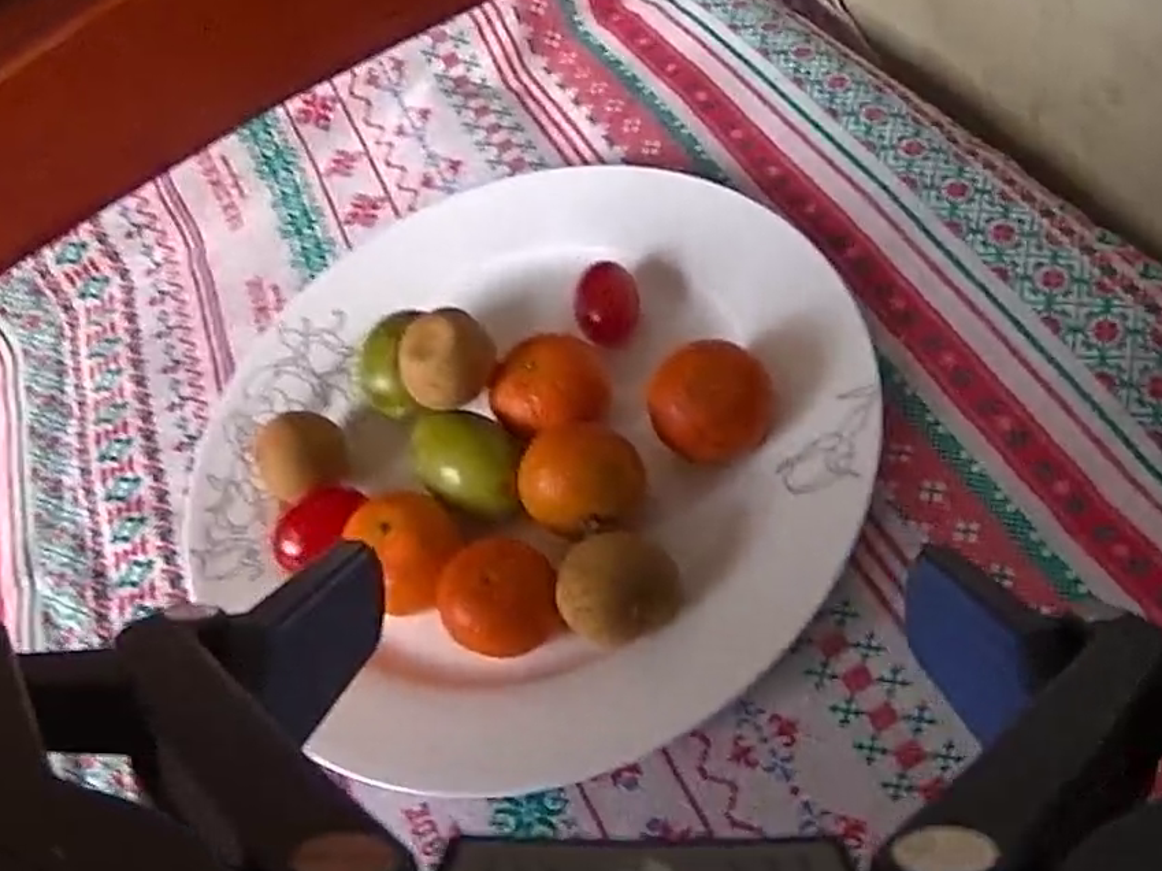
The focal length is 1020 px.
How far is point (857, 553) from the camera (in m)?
0.244
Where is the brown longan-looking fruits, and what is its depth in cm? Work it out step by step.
Location: (616, 588)
Edges: (560, 612), (670, 560)
Size in the image = sqrt((670 - 560)^2 + (612 - 560)^2) = 122 px
Real size: about 2.8 cm
Distance from the camera = focal length * real size / size in the image = 1020 * 2.8 / 122 = 23.4 cm
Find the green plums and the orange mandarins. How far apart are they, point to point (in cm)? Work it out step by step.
Green plums: pixel (464, 464), depth: about 25.8 cm
Orange mandarins: pixel (497, 595), depth: about 23.3 cm
Difference in the image plane: about 3.0 cm
Depth difference = 25.8 - 23.3 = 2.5 cm
Total distance = sqrt(difference in the image plane^2 + depth difference^2) = sqrt(3.0^2 + 2.5^2) = 3.9 cm
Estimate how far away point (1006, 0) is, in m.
0.304
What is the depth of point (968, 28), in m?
0.334
